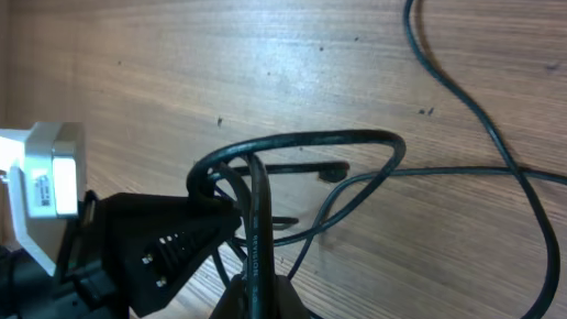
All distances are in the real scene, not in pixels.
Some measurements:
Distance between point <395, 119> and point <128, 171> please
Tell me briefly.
They're about 39.1 cm apart.
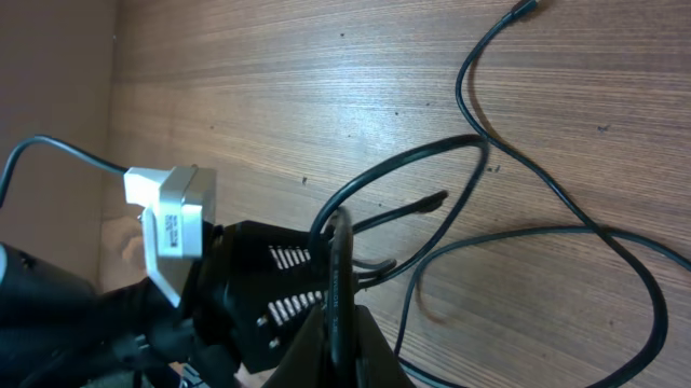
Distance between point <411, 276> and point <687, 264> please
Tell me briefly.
They're about 21.7 cm apart.
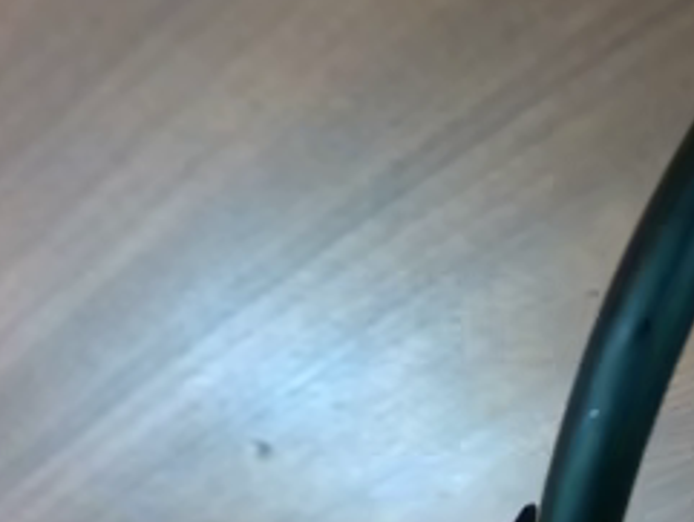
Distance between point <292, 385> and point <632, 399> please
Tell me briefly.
They're about 38.5 cm apart.
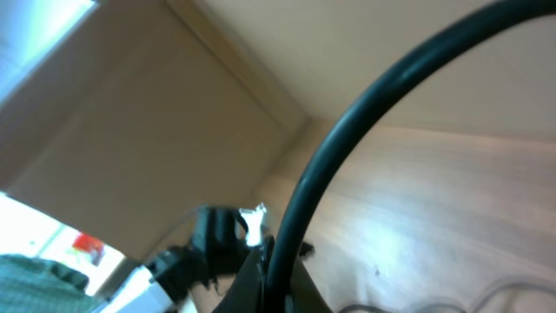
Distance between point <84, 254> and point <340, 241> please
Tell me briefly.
They're about 239.6 cm apart.
